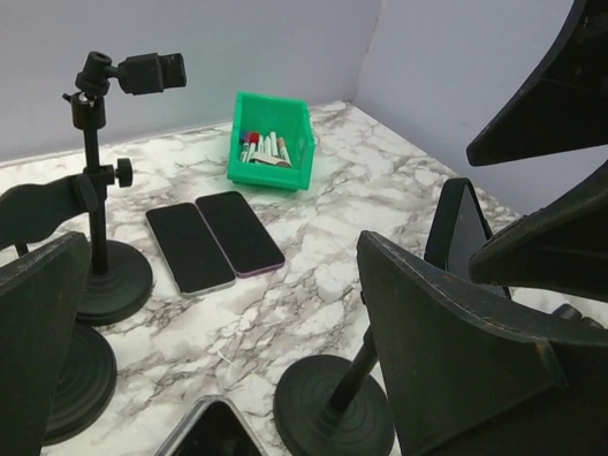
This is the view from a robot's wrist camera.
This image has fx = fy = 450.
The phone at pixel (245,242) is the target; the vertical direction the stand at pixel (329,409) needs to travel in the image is up.
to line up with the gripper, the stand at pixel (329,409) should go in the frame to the left.
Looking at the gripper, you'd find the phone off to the right in this shot.
